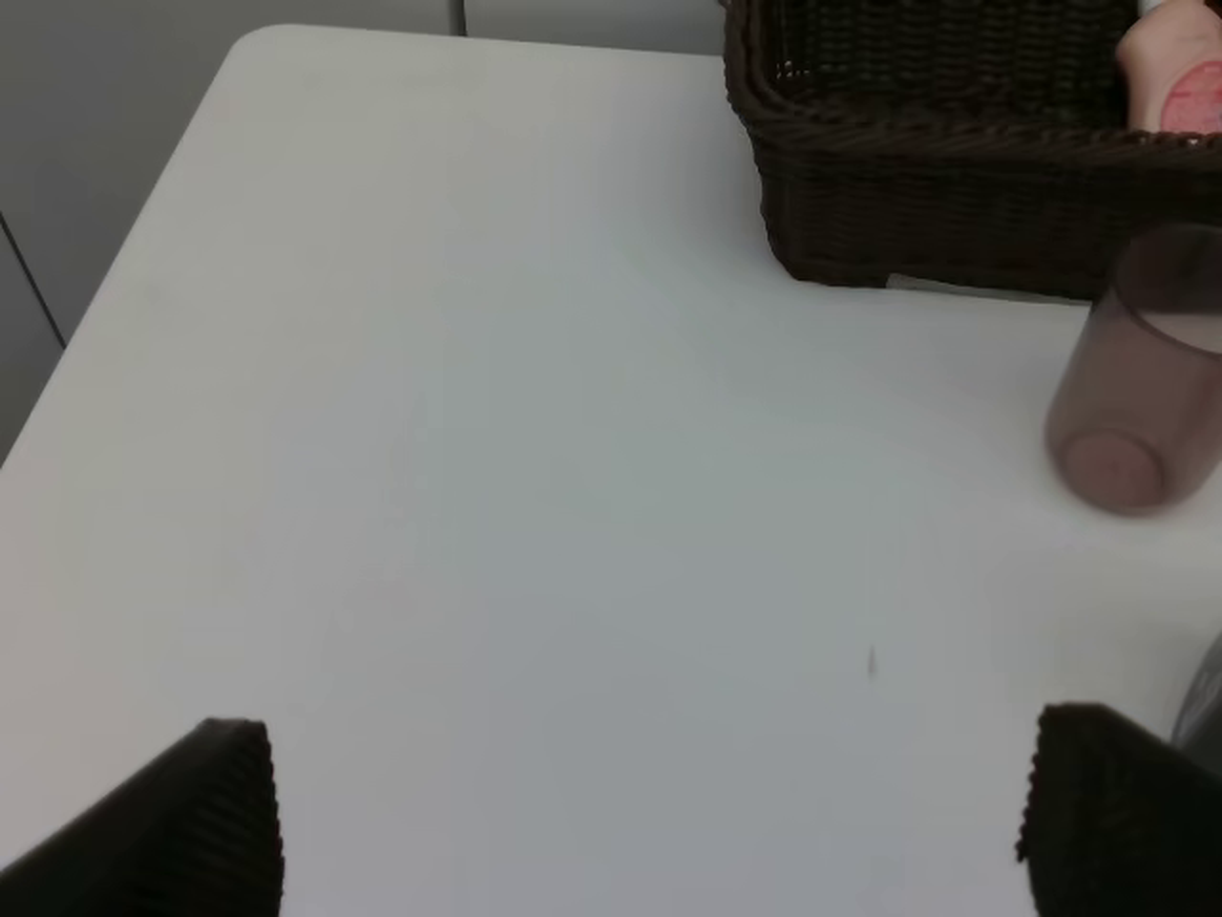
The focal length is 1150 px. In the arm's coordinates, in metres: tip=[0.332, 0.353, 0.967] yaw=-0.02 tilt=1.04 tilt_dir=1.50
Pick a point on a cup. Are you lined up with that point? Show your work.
Cup: at (1138, 392)
Spot straight below the gripper: below the picture
Offset right in the picture: about 0.197 m
Offset up in the picture: about 0.212 m
Picture right, in the arm's axes = (cos(yaw), sin(yaw)) = (cos(-0.02), sin(-0.02)) = (1.000, -0.020)
Picture up, in the arm's axes = (-sin(yaw), cos(yaw)) = (0.020, 1.000)
Move = offset right * picture right + offset up * picture up = 0.197 * (1.000, -0.020) + 0.212 * (0.020, 1.000) = (0.201, 0.208) m
New position = tip + move = (0.332, 0.353) + (0.201, 0.208) = (0.533, 0.561) m
Length of the move = sqrt(0.201^2 + 0.208^2) = 0.289 m
Lined up (within 0.02 m)? 0.289 >= 0.02, so no
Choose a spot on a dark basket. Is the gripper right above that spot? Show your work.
Dark basket: at (955, 153)
Spot straight below the gripper: below the picture
Offset right in the picture: about 0.143 m
Offset up in the picture: about 0.312 m
Picture right, in the arm's axes = (cos(yaw), sin(yaw)) = (cos(-0.02), sin(-0.02)) = (1.000, -0.020)
Picture up, in the arm's axes = (-sin(yaw), cos(yaw)) = (0.020, 1.000)
Move = offset right * picture right + offset up * picture up = 0.143 * (1.000, -0.020) + 0.312 * (0.020, 1.000) = (0.149, 0.309) m
New position = tip + move = (0.332, 0.353) + (0.149, 0.309) = (0.481, 0.662) m
Length of the move = sqrt(0.149^2 + 0.309^2) = 0.343 m
Lined up (within 0.02 m)? 0.343 >= 0.02, so no
